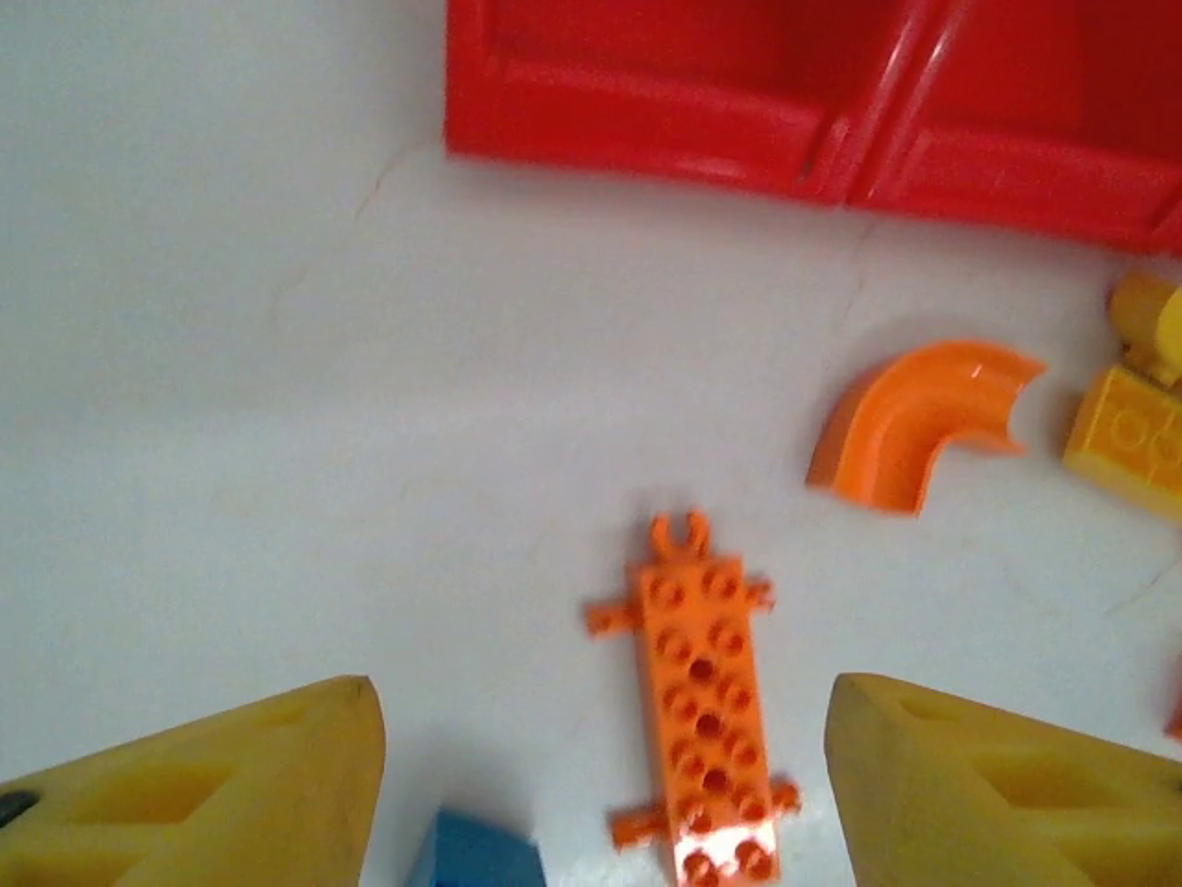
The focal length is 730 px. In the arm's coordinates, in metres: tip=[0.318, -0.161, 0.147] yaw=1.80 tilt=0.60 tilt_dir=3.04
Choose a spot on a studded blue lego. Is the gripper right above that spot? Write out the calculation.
Studded blue lego: pixel (466, 850)
Spot straight below the gripper: (512, 605)
Gap right in the image ~ -0.014 m
Gap up in the image ~ -0.061 m
Image right, in the arm's axes = (cos(yaw), sin(yaw)) = (cos(1.80), sin(1.80)) = (-0.227, 0.974)
Image up, in the arm's axes = (-sin(yaw), cos(yaw)) = (-0.974, -0.227)
Move = gap right * image right + gap up * image up = -0.014 * (-0.227, 0.974) + (-0.061) * (-0.974, -0.227) = (0.063, 0.000) m
New position = tip + move = (0.318, -0.161) + (0.063, 0.000) = (0.381, -0.161) m
Distance to move = sqrt(0.063**2 + 0.000**2) = 0.063 m
Lined up (within 0.02 m)? 0.063 >= 0.02, so no
